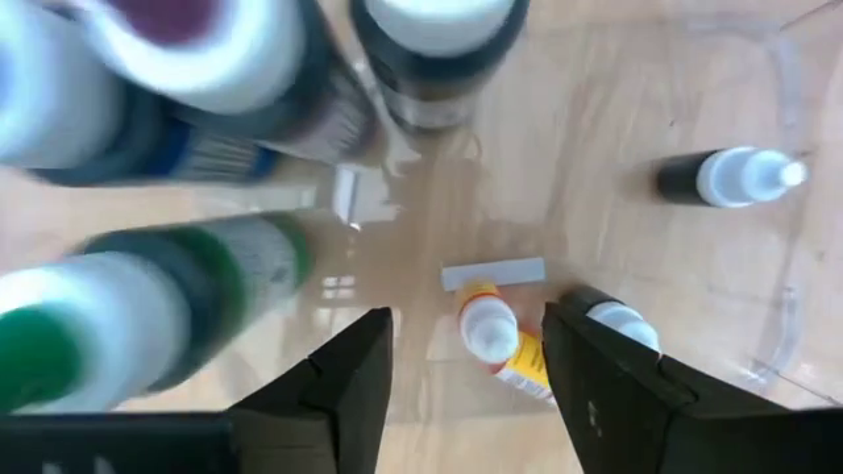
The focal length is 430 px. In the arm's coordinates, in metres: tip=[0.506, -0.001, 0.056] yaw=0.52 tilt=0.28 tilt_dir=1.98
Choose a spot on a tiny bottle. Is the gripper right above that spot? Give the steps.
Tiny bottle: at (739, 177)
Going straight down, the gripper lands at: (447, 281)
Offset right in the image ≈ 0.080 m
Offset up in the image ≈ 0.036 m
Image right, in the arm's axes = (cos(yaw), sin(yaw)) = (cos(0.52), sin(0.52)) = (0.868, 0.497)
Image up, in the arm's axes = (-sin(yaw), cos(yaw)) = (-0.497, 0.868)
Move = offset right × image right + offset up × image up = 0.080 × (0.868, 0.497) + 0.036 × (-0.497, 0.868) = (0.052, 0.071) m
Target = tip + move = (0.506, -0.001) + (0.052, 0.071) = (0.558, 0.070) m
Length of the move = √(0.052² + 0.071²) = 0.088 m
Lined up (within 0.02 m)? 0.088 ≥ 0.02, so no
